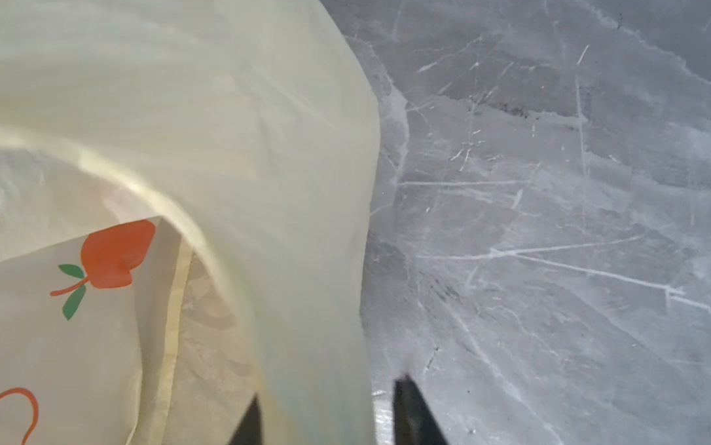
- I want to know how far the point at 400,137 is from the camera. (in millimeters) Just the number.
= 258
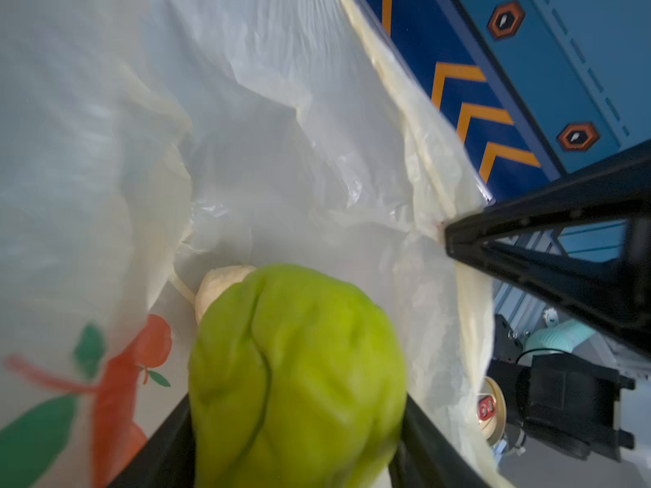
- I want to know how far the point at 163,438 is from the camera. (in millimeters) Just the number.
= 65
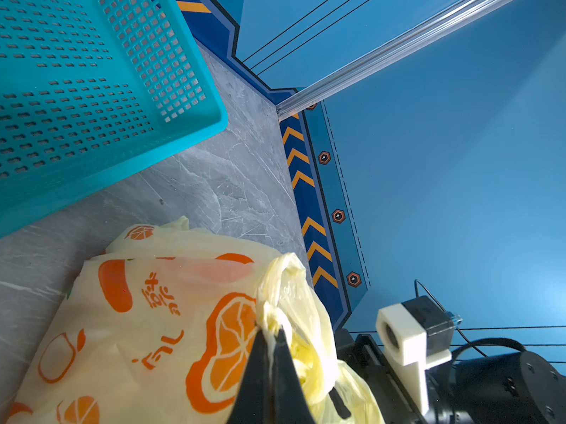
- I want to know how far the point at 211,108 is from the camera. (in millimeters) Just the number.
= 349
